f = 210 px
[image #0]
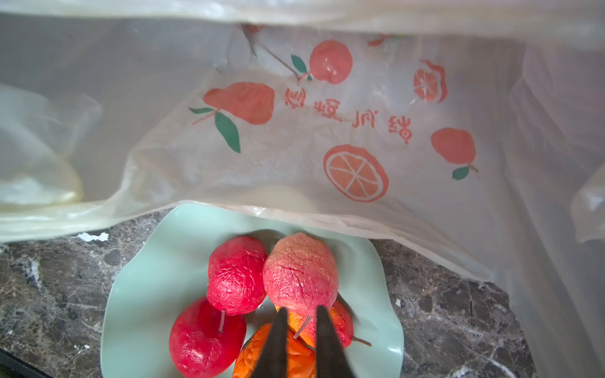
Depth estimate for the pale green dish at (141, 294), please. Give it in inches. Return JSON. {"estimate_in": 6.6}
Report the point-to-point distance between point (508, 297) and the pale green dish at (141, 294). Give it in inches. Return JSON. {"estimate_in": 14.3}
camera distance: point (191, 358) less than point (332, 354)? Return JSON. {"estimate": false}
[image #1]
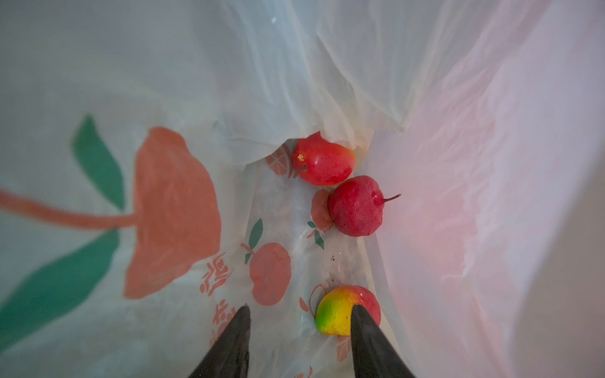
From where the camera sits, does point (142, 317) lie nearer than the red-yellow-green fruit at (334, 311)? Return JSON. {"estimate": true}
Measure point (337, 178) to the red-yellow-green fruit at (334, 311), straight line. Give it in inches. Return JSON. {"estimate_in": 4.9}
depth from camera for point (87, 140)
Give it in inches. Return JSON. {"estimate_in": 4.1}
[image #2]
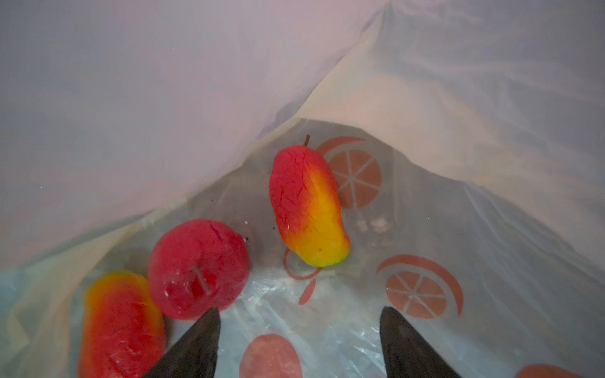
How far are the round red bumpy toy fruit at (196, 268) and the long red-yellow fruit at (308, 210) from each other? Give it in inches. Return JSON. {"estimate_in": 3.1}
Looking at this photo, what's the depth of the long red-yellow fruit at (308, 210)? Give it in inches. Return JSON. {"estimate_in": 5.4}
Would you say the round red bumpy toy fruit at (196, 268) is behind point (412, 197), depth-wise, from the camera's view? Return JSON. {"estimate": false}
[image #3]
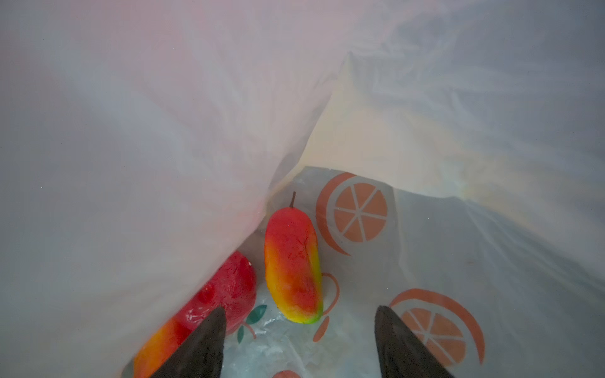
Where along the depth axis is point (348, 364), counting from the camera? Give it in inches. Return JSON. {"estimate_in": 6.4}
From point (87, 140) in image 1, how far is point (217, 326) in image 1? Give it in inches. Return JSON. {"estimate_in": 5.0}
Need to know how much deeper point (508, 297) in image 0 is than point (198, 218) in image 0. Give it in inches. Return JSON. {"estimate_in": 2.6}
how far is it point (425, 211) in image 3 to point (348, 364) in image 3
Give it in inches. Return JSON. {"estimate_in": 5.3}
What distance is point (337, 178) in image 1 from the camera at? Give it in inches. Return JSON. {"estimate_in": 8.3}
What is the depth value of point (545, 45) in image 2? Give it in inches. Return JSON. {"estimate_in": 6.9}
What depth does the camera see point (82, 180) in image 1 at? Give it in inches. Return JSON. {"estimate_in": 4.0}
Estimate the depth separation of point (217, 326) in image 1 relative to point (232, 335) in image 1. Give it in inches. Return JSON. {"estimate_in": 2.8}
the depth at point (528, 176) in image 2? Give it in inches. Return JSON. {"estimate_in": 6.0}
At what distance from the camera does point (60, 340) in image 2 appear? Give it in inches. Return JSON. {"estimate_in": 7.1}
